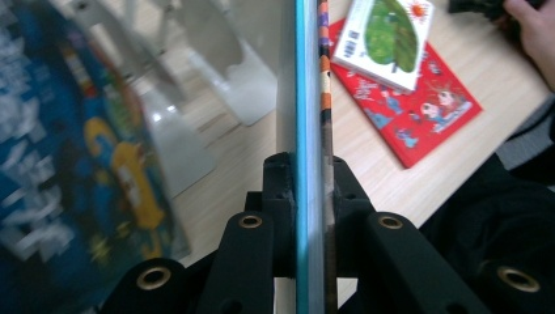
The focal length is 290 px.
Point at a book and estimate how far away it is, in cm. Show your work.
Position in the image: (382, 39)
Edge pixels: (346, 23), (423, 49)
Size in the image = sqrt((423 - 346)**2 + (49 - 23)**2) = 81 px
Real size ~ 12.8 cm
Distance = focal length * real size / size in the image = 290 * 12.8 / 81 = 45.8 cm
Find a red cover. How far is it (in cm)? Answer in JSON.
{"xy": [415, 119], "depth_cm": 42.2}
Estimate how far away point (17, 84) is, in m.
0.140
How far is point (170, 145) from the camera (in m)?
0.365
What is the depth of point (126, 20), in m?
0.277
